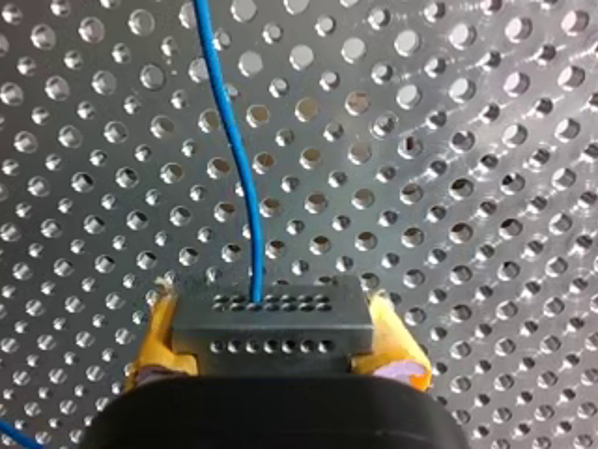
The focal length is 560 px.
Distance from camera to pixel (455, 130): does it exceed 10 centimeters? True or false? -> True
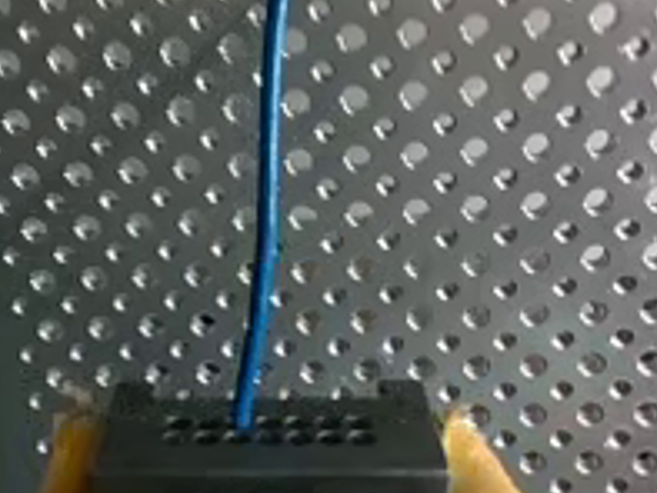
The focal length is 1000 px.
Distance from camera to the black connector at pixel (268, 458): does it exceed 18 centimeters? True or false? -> False
